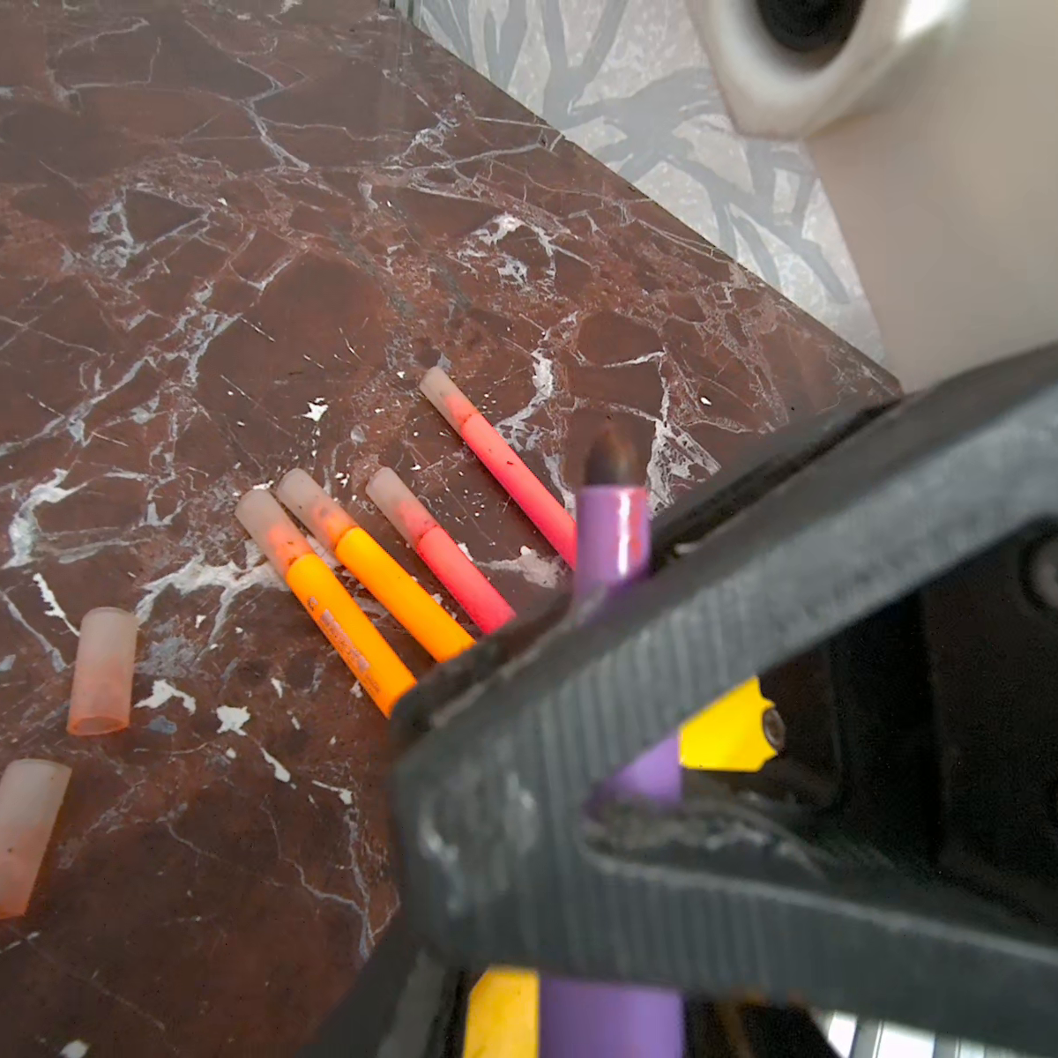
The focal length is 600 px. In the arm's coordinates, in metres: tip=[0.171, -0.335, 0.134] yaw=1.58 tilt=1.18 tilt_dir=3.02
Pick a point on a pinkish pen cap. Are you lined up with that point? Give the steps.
Pinkish pen cap: at (102, 677)
Going straight down, the gripper lands at: (444, 962)
Gap right in the image ≈ -0.118 m
Gap up in the image ≈ 0.065 m
Image right, in the arm's axes = (cos(yaw), sin(yaw)) = (cos(1.58), sin(1.58)) = (-0.009, 1.000)
Image up, in the arm's axes = (-sin(yaw), cos(yaw)) = (-1.000, -0.009)
Move = gap right * image right + gap up * image up = -0.118 * (-0.009, 1.000) + 0.065 * (-1.000, -0.009) = (-0.064, -0.119) m
Target = tip + move = (0.171, -0.335) + (-0.064, -0.119) = (0.107, -0.454) m
Length of the move = sqrt((-0.064)^2 + (-0.119)^2) = 0.135 m
Lined up (within 0.02 m)? 0.135 >= 0.02, so no
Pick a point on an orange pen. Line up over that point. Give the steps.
Orange pen: at (413, 607)
Going straight down, the gripper lands at: (444, 962)
Gap right in the image ≈ -0.028 m
Gap up in the image ≈ 0.106 m
Image right, in the arm's axes = (cos(yaw), sin(yaw)) = (cos(1.58), sin(1.58)) = (-0.009, 1.000)
Image up, in the arm's axes = (-sin(yaw), cos(yaw)) = (-1.000, -0.009)
Move = gap right * image right + gap up * image up = -0.028 * (-0.009, 1.000) + 0.106 * (-1.000, -0.009) = (-0.106, -0.029) m
Target = tip + move = (0.171, -0.335) + (-0.106, -0.029) = (0.065, -0.364) m
Length of the move = sqrt((-0.106)^2 + (-0.029)^2) = 0.110 m
Lined up before moving (within 0.02 m)? 0.110 >= 0.02, so no
